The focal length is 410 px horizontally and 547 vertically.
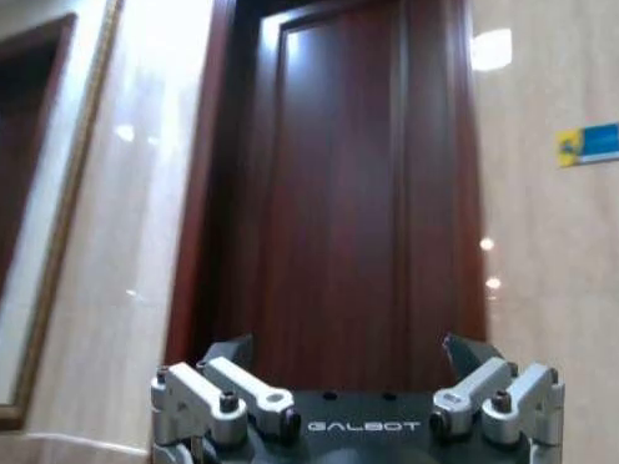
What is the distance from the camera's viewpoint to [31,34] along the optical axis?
1689 millimetres

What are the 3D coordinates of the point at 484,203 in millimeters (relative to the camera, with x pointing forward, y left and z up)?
(821, -364, 44)

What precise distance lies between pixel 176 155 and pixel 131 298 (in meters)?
0.34

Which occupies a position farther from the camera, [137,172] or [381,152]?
[137,172]

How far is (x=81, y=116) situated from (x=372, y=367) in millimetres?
1054

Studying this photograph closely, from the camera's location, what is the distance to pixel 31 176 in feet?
4.80

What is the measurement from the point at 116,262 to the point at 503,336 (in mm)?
1057

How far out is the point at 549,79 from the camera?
0.82 metres

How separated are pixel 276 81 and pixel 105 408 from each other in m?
0.85

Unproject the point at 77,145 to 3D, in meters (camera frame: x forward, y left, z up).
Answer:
(1.268, 0.707, 0.201)

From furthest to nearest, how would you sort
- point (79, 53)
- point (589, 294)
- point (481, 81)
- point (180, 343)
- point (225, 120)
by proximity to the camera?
point (79, 53)
point (225, 120)
point (180, 343)
point (481, 81)
point (589, 294)

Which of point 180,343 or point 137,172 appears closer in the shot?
point 180,343

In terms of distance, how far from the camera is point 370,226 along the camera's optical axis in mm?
1029

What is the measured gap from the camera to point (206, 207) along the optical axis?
114.3 cm

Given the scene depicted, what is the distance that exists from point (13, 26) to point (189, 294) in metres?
1.38

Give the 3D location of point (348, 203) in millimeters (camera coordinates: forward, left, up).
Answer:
(1071, -106, 58)

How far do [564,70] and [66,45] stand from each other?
5.426 feet

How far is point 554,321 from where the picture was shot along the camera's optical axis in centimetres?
72.1

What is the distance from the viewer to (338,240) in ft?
3.47

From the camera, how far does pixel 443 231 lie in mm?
935

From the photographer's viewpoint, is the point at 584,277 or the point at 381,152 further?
the point at 381,152

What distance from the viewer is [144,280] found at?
117.2cm

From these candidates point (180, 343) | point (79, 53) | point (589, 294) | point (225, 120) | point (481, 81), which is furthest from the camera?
point (79, 53)
